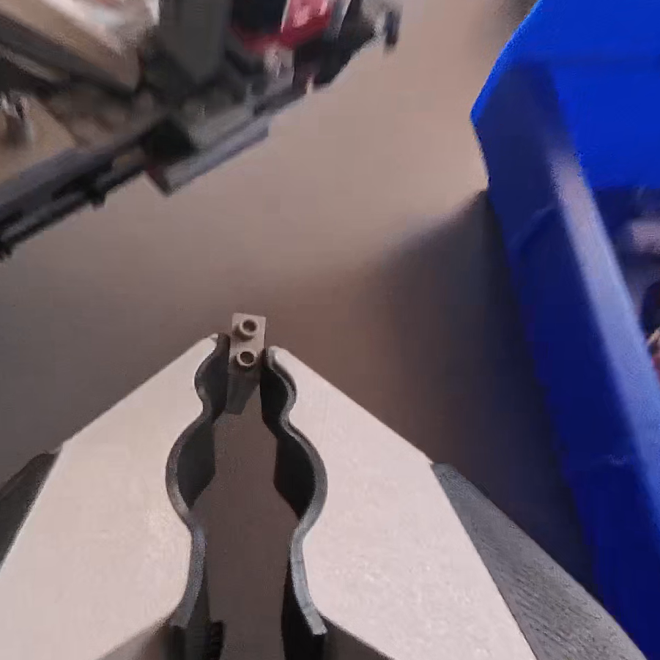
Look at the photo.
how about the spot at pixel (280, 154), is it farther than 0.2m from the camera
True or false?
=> true
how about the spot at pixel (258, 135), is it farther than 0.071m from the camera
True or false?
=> true
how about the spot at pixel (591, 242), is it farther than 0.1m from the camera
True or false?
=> true
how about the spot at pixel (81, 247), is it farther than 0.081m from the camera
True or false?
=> true
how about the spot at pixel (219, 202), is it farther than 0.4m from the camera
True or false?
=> false
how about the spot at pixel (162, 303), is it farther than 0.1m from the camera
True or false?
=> true
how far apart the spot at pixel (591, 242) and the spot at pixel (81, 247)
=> approximately 0.160m
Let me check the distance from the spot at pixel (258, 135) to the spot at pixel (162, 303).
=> approximately 0.070m
